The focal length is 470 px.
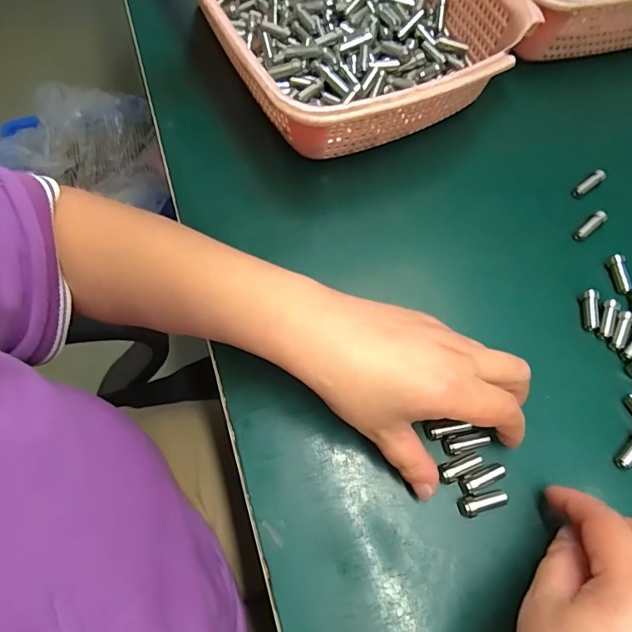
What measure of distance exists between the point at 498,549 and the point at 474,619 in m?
0.038

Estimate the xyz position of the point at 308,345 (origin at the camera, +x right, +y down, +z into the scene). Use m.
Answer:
(-0.004, 0.015, 0.232)

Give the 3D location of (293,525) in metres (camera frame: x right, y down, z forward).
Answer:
(-0.013, 0.119, 0.268)

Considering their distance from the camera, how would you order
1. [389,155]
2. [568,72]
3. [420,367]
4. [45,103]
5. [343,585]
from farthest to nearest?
[45,103] → [568,72] → [389,155] → [343,585] → [420,367]

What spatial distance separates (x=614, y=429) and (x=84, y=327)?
401 mm

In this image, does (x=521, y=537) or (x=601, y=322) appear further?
(x=601, y=322)

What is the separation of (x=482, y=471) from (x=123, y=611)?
20.1 centimetres

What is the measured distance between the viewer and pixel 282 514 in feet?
0.886

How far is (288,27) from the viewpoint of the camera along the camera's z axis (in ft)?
1.270

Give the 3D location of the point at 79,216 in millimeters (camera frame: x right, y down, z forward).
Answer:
(-136, -57, 271)

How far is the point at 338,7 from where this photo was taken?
0.399m

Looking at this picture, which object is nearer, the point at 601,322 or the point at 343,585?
the point at 343,585

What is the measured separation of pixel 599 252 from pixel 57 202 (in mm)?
365

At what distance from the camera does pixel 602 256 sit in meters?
0.345

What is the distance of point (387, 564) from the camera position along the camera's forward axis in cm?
26.2

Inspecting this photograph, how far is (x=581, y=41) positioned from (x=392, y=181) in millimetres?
216

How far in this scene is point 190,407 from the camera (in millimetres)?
481

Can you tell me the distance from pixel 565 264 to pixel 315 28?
27.2 centimetres

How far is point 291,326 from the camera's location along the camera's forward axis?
0.769 ft

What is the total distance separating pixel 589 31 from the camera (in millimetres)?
389

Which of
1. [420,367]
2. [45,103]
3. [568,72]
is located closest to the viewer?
[420,367]

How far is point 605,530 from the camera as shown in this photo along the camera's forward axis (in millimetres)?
217

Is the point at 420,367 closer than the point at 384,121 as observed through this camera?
Yes
